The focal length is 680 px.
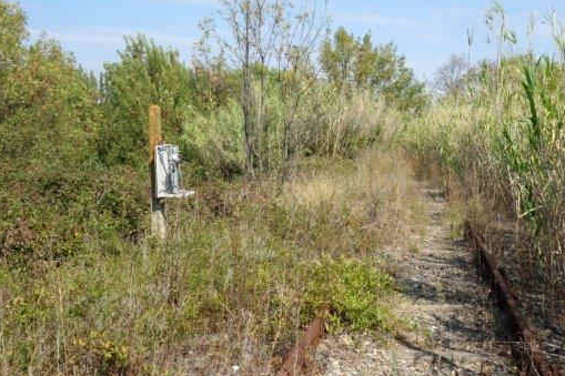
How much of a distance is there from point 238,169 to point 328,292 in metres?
9.64

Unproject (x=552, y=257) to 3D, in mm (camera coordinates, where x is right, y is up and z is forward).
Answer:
(2787, -723, 6937)

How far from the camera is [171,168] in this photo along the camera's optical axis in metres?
7.58

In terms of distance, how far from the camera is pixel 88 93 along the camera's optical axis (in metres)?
27.8

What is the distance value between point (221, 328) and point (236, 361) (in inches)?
23.9

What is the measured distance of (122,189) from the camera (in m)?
9.73

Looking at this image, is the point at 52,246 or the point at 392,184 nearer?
the point at 52,246

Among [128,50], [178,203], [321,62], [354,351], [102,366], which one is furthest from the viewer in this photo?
[128,50]

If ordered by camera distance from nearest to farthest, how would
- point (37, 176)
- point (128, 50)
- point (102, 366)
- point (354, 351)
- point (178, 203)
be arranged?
point (102, 366) → point (354, 351) → point (178, 203) → point (37, 176) → point (128, 50)

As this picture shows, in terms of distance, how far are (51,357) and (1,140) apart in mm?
6749

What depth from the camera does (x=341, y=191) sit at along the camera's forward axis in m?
11.3

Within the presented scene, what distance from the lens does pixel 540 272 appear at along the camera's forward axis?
7427 mm

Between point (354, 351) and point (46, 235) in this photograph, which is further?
point (46, 235)

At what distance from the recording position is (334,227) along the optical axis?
9.09 m

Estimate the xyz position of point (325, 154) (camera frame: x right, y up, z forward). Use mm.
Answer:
(1123, 861, 17579)

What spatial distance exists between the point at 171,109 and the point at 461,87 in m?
9.31

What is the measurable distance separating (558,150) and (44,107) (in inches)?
536

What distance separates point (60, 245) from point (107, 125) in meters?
12.7

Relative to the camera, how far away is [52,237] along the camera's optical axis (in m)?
7.42

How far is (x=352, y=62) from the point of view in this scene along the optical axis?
84.4 feet

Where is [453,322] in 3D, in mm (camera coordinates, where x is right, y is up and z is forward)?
(1553, -1220, 6132)

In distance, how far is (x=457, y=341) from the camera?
5.59 metres

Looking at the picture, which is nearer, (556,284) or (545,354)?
(545,354)
